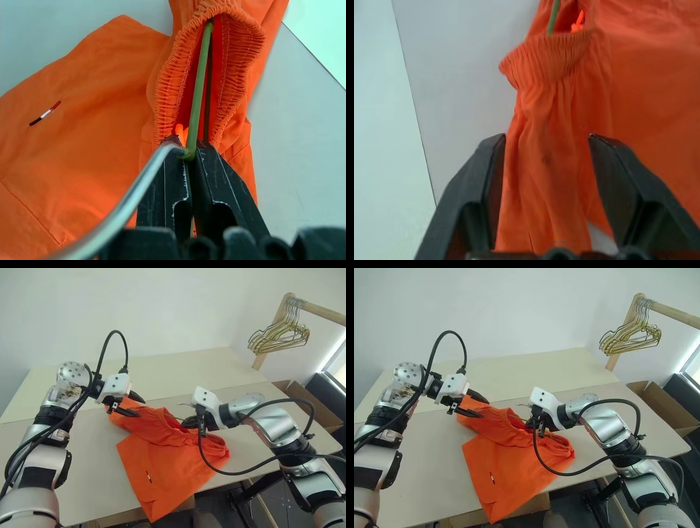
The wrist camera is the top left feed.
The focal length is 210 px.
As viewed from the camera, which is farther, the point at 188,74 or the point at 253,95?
the point at 253,95

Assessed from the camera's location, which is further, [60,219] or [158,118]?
[60,219]

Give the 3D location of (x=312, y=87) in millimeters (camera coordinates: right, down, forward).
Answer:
(166, -48, 245)

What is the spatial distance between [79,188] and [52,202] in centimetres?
2.7

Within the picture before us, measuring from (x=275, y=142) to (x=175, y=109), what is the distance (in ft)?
0.54

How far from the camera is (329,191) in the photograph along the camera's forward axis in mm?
226

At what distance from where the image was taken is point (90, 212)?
0.21 m

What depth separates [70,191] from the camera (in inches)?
8.27

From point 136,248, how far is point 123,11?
28.9cm

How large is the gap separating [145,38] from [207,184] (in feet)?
0.76

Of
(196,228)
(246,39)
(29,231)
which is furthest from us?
(29,231)

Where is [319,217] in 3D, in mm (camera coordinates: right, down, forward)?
(157, 92, 220)

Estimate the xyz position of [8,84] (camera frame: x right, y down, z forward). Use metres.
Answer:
(-0.191, -0.053, 0.248)

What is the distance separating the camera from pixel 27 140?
22.7 centimetres

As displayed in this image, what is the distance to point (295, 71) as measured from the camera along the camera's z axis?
24.9cm

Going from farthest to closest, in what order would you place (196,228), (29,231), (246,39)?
(29,231), (246,39), (196,228)

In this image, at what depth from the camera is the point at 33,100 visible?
0.785ft

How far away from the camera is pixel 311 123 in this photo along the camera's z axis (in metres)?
0.24

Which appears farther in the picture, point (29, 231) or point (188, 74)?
point (29, 231)

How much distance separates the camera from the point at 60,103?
0.772 ft

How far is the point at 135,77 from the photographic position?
0.24 metres

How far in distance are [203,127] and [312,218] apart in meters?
0.18

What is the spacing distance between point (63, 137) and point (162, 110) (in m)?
0.15
